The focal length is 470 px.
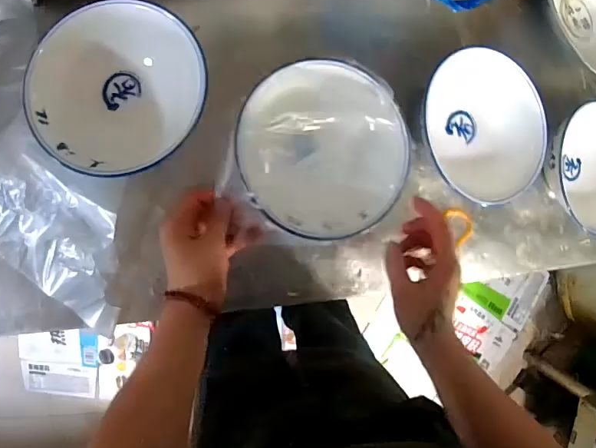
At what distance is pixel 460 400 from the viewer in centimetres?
39.9

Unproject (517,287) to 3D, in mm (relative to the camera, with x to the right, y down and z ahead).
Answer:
(810, 209, 1592)

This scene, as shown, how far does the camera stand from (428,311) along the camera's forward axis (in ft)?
1.395

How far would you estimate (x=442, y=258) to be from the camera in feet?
1.429

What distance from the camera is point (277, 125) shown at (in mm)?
455

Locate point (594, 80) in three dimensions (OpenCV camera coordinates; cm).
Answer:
(49.4, -24.6, 64.5)

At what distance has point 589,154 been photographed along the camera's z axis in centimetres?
61.9

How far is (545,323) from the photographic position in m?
1.651

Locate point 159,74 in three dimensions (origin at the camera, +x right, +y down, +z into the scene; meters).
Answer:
(-0.140, -0.160, 0.466)

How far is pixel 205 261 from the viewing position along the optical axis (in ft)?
1.451

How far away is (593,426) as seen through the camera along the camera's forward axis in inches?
44.96

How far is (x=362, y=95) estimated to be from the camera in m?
0.469

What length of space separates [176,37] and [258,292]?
0.302 m
